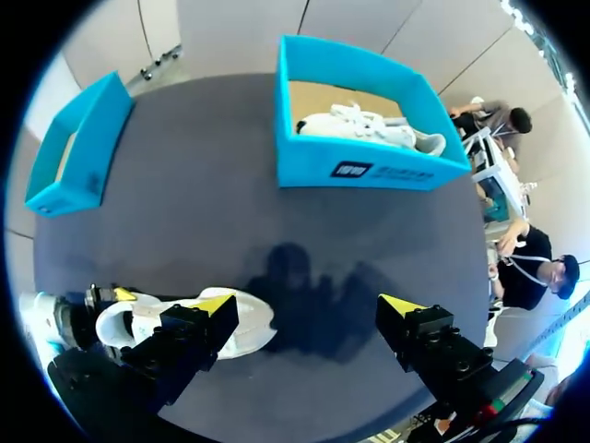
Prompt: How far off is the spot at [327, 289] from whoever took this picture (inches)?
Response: 12.3 in

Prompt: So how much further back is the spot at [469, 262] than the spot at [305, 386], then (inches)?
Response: 5.7 in

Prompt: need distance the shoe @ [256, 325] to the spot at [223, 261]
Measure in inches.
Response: 4.6 in

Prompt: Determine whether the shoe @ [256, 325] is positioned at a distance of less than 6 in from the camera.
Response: no

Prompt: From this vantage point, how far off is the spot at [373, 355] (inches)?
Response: 12.0 in

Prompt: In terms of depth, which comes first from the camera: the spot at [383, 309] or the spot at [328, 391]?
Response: the spot at [383, 309]

